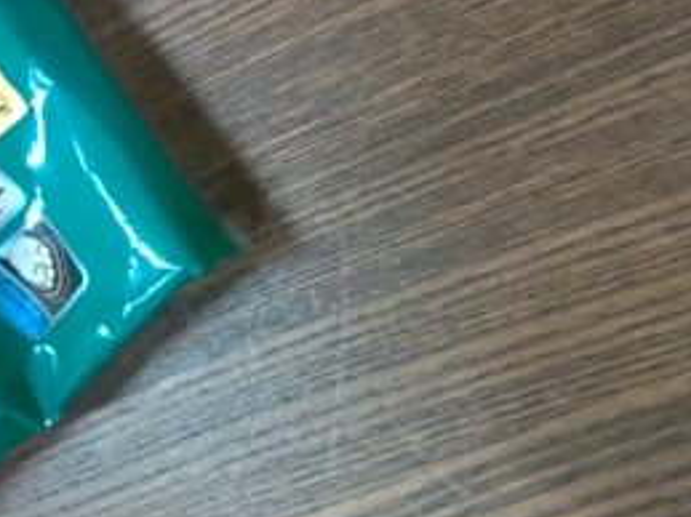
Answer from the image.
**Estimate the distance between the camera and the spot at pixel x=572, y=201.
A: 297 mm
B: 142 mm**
B: 142 mm

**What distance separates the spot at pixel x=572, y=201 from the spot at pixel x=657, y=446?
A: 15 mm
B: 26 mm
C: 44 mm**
C: 44 mm

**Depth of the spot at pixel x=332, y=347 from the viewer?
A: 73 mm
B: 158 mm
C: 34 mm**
B: 158 mm

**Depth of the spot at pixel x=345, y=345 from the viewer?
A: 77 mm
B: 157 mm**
B: 157 mm

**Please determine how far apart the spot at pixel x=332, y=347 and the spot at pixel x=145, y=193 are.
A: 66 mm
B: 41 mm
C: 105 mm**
B: 41 mm

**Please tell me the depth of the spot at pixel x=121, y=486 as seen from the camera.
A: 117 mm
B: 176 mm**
B: 176 mm

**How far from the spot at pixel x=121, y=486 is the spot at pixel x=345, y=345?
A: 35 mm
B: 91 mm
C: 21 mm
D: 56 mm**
D: 56 mm

